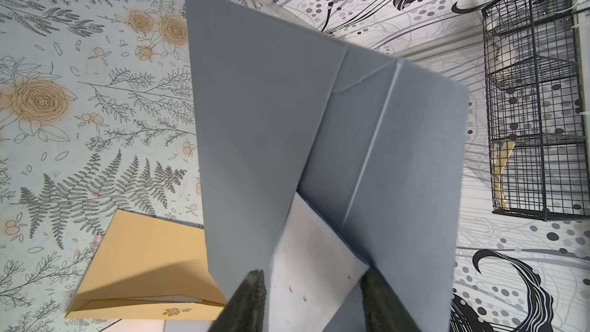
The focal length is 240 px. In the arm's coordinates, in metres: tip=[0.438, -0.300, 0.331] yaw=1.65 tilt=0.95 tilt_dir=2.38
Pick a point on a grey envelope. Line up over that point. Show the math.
Grey envelope: at (321, 116)
Spot straight below the gripper: (132, 202)
Error right in the picture ≈ -0.011 m, after correcting for the viewing angle (in raw pixels, the point is right of the landing spot)
Error up in the picture ≈ 0.056 m
Picture right, in the arm's axes = (cos(yaw), sin(yaw)) = (cos(1.65), sin(1.65)) = (-0.079, 0.997)
Picture up, in the arm's axes = (-sin(yaw), cos(yaw)) = (-0.997, -0.079)
Move = error right × picture right + error up × picture up = -0.011 × (-0.079, 0.997) + 0.056 × (-0.997, -0.079) = (-0.055, -0.015) m
Goal = tip + move = (0.438, -0.300) + (-0.055, -0.015) = (0.383, -0.315) m
Length of the move = √((-0.055)² + (-0.015)²) = 0.057 m
Lined up already (within 0.02 m)? 0.057 ≥ 0.02, so no
